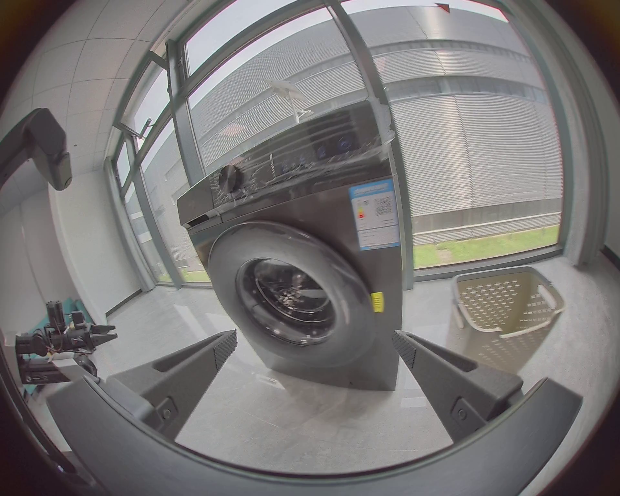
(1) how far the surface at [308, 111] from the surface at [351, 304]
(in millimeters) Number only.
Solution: 1078
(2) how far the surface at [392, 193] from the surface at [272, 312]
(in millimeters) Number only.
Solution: 489
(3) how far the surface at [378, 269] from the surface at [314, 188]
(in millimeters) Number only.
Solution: 185
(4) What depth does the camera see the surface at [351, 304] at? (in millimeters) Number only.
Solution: 356
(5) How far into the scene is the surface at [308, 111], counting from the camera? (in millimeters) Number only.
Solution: 848
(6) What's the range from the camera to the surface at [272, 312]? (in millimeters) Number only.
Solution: 531
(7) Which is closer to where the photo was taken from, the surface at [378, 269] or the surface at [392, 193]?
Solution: surface at [392, 193]
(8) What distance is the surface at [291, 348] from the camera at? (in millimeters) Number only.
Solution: 515
